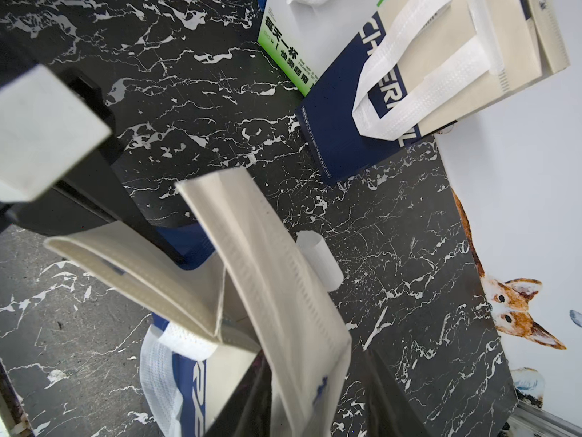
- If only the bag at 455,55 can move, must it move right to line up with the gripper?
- nope
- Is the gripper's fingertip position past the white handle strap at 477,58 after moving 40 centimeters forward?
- yep
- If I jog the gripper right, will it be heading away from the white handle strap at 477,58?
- nope
